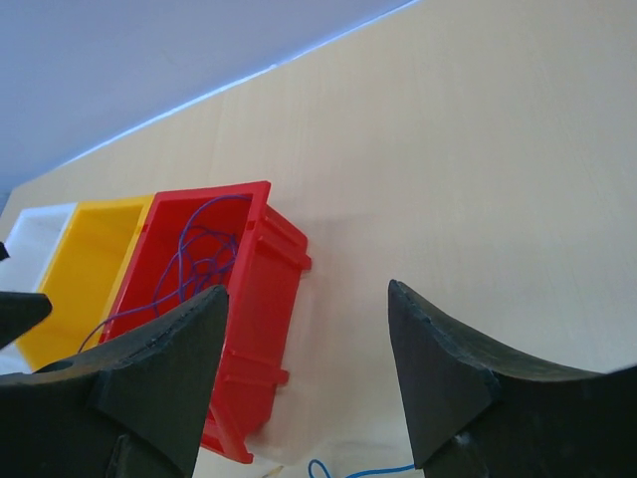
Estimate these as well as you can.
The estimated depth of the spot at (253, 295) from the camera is 262mm.
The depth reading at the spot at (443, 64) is 341mm.
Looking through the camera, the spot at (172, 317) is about 107mm away.
